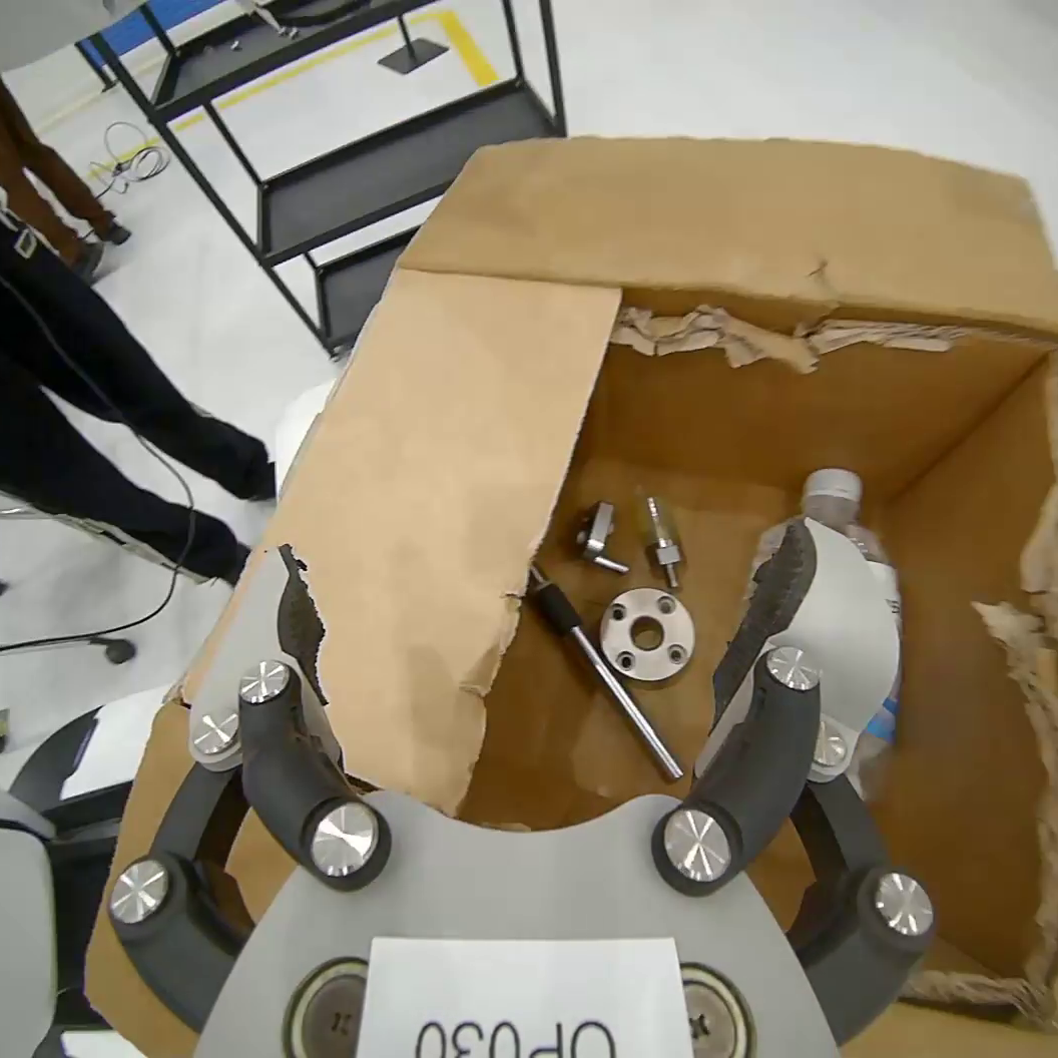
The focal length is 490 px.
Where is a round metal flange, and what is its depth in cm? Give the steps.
Pixel: (647, 635)
Edges: (599, 635), (695, 635)
Size in the image = 695 - 599 = 96 px
Real size ≈ 6.0 cm
Distance from the camera = focal length * real size / size in the image = 490 * 6.0 / 96 = 30.6 cm
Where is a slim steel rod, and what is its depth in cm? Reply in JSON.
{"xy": [611, 682], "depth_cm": 29.3}
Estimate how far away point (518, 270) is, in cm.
23.8
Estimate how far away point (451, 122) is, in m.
1.149
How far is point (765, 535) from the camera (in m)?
0.310
